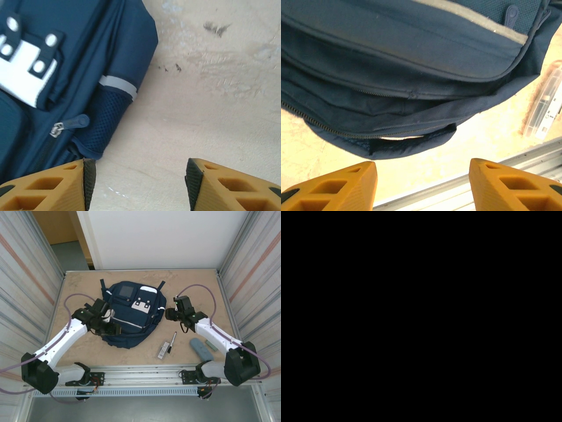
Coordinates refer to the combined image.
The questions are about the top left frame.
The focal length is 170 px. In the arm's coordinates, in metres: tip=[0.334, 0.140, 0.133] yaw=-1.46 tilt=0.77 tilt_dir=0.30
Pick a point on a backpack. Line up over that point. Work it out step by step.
Backpack: pixel (66, 66)
Spot straight below the gripper: (160, 163)
Offset right in the picture: about -0.089 m
Offset up in the picture: about 0.098 m
Picture right, in the arm's axes = (cos(yaw), sin(yaw)) = (cos(-1.46), sin(-1.46)) = (0.111, -0.994)
Picture up, in the arm's axes = (-sin(yaw), cos(yaw)) = (0.994, 0.111)
Move = offset right * picture right + offset up * picture up = -0.089 * (0.111, -0.994) + 0.098 * (0.994, 0.111) = (0.088, 0.099) m
Target = tip + move = (0.334, 0.140) + (0.088, 0.099) = (0.422, 0.239) m
Length of the move = sqrt(0.088^2 + 0.099^2) = 0.132 m
Lined up to begin with (within 0.02 m)? 0.132 >= 0.02, so no
